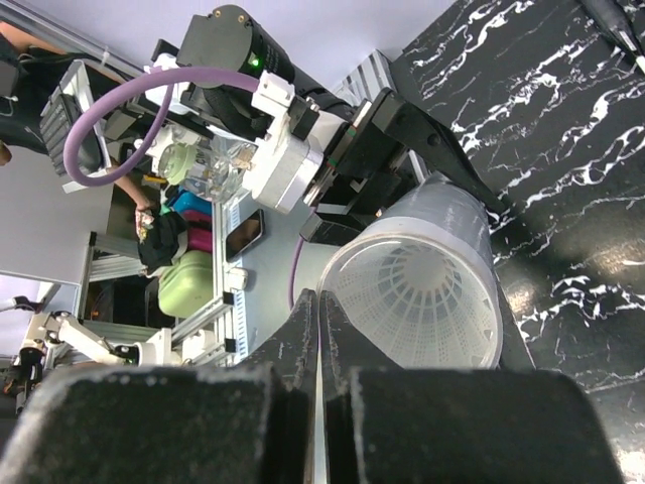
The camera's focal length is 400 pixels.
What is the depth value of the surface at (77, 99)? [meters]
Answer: ~0.695 m.
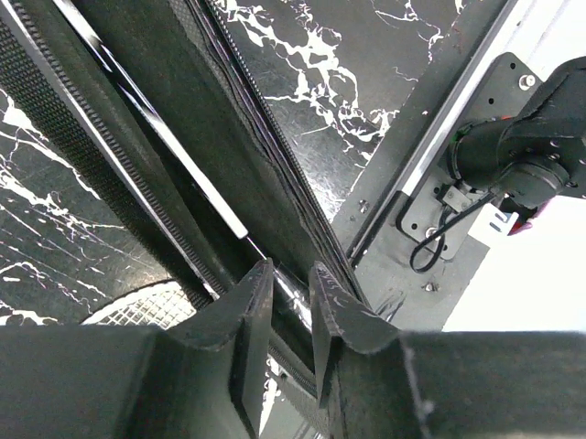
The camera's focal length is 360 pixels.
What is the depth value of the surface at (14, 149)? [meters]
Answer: ~0.266 m.
